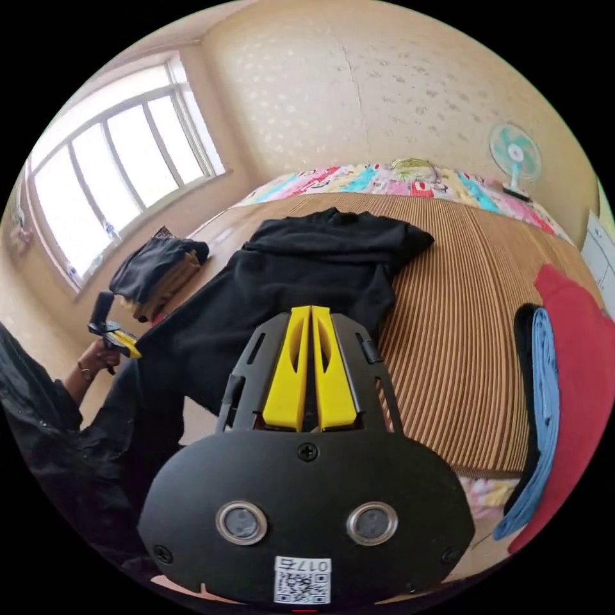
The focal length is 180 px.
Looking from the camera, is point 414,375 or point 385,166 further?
point 385,166

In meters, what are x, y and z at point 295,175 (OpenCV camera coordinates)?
(-0.093, -1.384, 1.505)

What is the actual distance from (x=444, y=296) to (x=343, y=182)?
1063mm

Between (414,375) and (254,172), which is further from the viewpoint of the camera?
(254,172)

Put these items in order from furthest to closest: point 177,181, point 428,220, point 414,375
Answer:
1. point 177,181
2. point 428,220
3. point 414,375

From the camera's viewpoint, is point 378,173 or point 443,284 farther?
point 378,173

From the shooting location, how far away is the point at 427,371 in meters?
0.223

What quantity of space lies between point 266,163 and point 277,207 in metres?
1.422

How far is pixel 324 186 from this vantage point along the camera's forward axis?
0.984m

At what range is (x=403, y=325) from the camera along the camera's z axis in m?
0.284

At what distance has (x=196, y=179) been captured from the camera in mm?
1527

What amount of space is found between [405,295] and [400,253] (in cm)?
10.5

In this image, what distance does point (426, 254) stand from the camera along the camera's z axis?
38.0cm

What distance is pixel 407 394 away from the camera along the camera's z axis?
21.2 cm

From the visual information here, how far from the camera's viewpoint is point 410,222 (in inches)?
19.48

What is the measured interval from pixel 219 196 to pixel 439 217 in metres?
2.080

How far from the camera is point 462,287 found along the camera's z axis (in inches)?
11.55

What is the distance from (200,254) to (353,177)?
1130 millimetres

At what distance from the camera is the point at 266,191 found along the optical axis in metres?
1.332

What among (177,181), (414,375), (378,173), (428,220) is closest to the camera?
(414,375)

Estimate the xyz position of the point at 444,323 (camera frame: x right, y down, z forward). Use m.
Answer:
(0.244, 0.019, 0.261)

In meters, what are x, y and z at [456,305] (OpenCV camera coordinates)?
(0.291, -0.015, 0.274)

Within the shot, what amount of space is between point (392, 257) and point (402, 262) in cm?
3.7
